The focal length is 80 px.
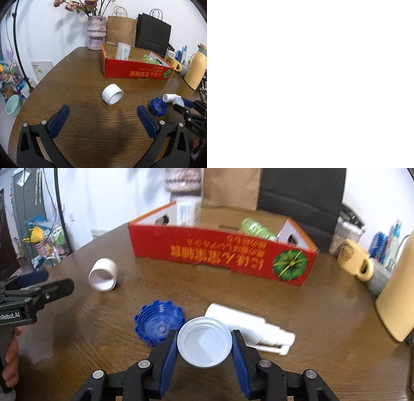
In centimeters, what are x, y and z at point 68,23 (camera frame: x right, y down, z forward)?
(-27.4, -46.6, 46.8)

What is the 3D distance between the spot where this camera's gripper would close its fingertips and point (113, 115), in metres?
0.05

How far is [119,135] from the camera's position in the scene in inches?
4.93

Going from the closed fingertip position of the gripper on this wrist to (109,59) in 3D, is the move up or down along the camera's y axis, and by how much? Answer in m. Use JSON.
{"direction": "up", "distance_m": 0.098}

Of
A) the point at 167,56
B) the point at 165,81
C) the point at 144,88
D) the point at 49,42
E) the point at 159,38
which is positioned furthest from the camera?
the point at 49,42

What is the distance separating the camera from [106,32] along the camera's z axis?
1.555 feet

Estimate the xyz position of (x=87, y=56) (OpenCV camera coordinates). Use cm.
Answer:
(-8.1, -13.2, 40.2)

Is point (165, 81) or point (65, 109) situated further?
point (165, 81)

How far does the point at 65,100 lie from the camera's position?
0.18 meters

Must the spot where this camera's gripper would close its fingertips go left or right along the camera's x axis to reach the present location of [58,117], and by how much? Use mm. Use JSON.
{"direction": "left", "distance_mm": 48}

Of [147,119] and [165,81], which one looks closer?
[147,119]

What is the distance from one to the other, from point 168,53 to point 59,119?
28.12 inches

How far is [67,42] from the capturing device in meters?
0.57

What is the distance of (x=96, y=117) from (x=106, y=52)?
0.36m

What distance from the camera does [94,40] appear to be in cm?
45.9

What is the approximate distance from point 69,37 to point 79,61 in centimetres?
37.1

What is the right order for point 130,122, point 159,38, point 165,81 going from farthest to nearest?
1. point 159,38
2. point 165,81
3. point 130,122

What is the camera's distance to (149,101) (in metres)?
0.19

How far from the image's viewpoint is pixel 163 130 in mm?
46

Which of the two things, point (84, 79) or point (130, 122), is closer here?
point (130, 122)

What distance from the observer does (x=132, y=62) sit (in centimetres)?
22.7

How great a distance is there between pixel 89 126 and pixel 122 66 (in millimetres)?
188

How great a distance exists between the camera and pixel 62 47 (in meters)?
0.60

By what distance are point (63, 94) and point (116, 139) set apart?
16.6 centimetres

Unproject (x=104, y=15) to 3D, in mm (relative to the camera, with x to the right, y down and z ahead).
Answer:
(10, -476, 425)

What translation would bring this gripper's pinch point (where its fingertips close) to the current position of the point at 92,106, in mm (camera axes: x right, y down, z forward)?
(-24, 21, 45)

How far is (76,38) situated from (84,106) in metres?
0.58
